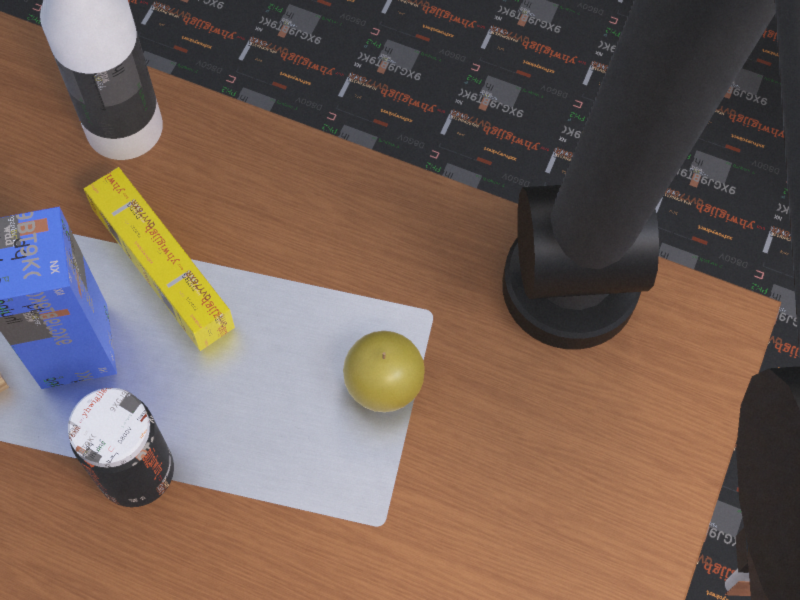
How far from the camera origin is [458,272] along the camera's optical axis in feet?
3.955

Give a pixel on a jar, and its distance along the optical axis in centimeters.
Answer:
(121, 447), 99.3 centimeters

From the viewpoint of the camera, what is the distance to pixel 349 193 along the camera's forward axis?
4.060 ft

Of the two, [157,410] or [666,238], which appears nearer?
[157,410]

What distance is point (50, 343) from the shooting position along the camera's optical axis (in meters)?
1.066

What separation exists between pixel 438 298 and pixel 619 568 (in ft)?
0.967

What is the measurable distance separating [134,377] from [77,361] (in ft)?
0.206

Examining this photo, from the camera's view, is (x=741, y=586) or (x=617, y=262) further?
(x=617, y=262)

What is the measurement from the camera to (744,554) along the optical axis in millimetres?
668

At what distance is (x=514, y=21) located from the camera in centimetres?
219.4

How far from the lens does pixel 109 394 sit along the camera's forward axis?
1011 mm

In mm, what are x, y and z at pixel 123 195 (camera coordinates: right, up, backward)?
(-257, 97, -1183)

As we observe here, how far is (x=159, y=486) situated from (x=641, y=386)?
17.30 inches

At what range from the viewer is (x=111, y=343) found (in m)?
1.160

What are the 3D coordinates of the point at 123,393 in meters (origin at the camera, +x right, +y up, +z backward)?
(-0.219, -0.074, -1.011)

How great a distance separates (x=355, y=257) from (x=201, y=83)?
1019 mm

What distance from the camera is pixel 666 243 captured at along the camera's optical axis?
2027 millimetres

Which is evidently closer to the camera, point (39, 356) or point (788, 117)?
point (788, 117)
